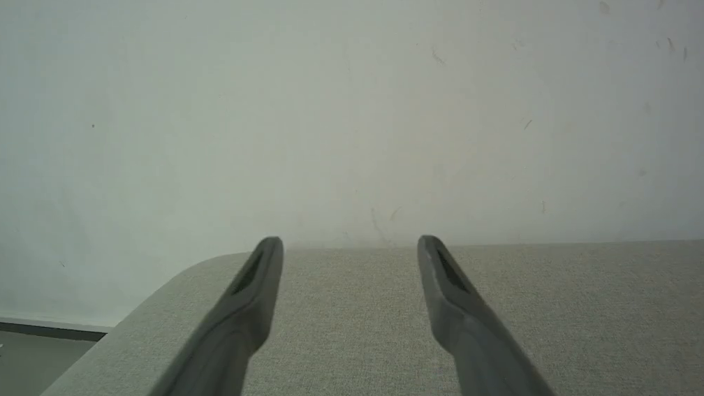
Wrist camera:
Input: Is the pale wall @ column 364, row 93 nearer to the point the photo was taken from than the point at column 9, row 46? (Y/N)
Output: Y
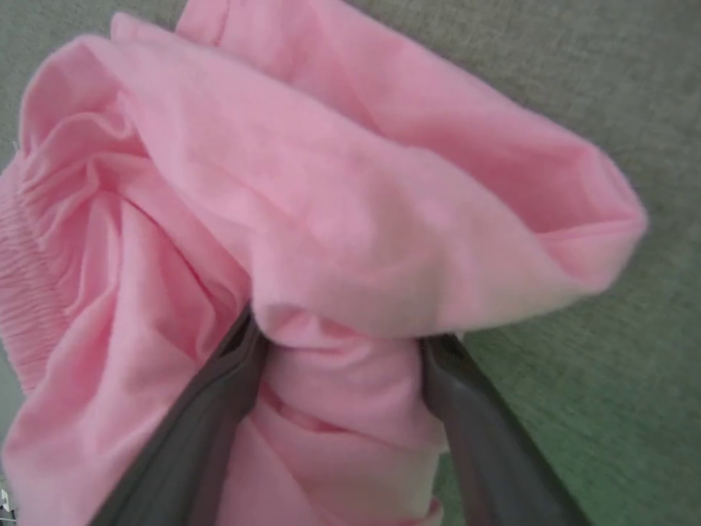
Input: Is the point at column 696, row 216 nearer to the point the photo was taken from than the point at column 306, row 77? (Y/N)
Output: Y
